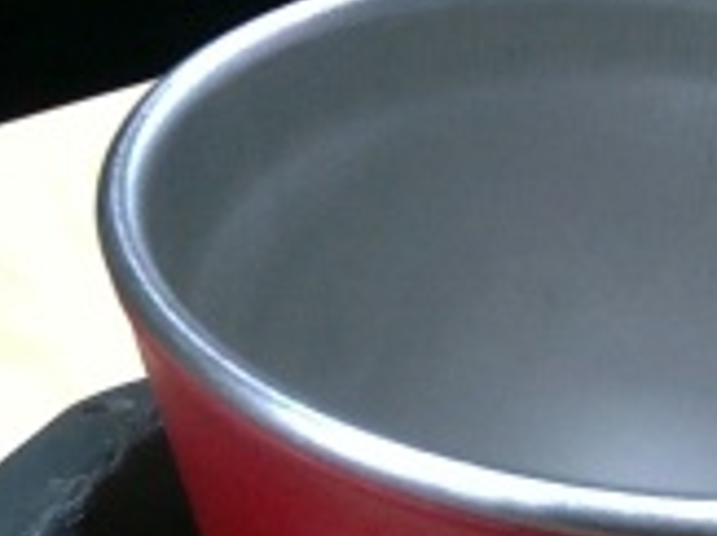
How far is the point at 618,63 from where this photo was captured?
0.341ft

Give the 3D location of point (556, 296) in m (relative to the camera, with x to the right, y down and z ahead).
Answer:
(0.024, 0.003, 0.116)

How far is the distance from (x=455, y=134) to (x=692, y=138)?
2.7 cm

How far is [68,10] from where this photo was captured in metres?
1.034

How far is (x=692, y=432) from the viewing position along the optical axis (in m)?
0.116

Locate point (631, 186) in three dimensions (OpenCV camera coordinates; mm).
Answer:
(32, -10, 110)

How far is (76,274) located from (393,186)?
0.224 metres

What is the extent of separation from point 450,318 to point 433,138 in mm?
21

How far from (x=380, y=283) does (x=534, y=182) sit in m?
0.022

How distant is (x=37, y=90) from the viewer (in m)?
1.047

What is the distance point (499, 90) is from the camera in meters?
0.105

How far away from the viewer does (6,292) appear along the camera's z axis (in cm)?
30.5

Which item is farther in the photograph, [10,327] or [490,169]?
[10,327]

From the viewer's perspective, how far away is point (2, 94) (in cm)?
102.8

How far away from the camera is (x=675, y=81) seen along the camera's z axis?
4.08 inches

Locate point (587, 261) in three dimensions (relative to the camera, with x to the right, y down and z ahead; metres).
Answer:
(0.028, -0.001, 0.115)

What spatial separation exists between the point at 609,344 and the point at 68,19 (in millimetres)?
1002

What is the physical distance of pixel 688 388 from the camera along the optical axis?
116 mm
